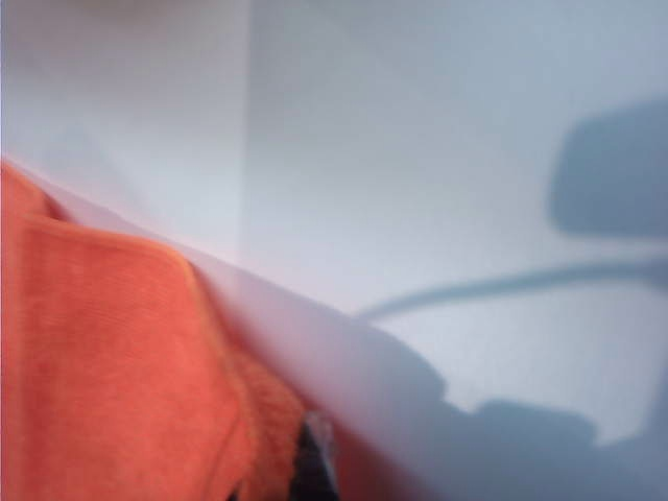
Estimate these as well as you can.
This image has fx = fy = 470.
measured depth of the spot at (14, 56)	20.9 centimetres.
depth of the spot at (509, 370)	11.1 centimetres.
spatial distance the spot at (14, 56) to the spot at (427, 263)	20.8 centimetres.
estimated depth of the spot at (355, 179)	12.9 centimetres.
